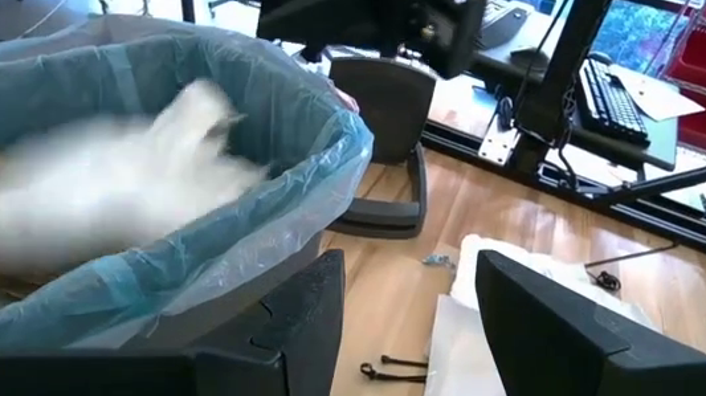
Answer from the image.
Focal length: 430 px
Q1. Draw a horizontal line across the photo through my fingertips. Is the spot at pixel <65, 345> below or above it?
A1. The spot at pixel <65, 345> appears below the fingertips in the photo.

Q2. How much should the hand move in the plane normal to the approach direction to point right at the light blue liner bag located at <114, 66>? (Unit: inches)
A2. The sideways and vertical offset from the gripper's axis to the light blue liner bag located at <114, 66> is 7.2 inches to the left and 1.6 inches up.

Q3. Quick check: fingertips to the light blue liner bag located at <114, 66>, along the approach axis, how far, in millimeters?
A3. 202 millimeters from the fingertips.

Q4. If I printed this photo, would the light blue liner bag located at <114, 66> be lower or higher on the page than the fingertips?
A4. In the photo, the light blue liner bag located at <114, 66> appears higher than the fingertips.

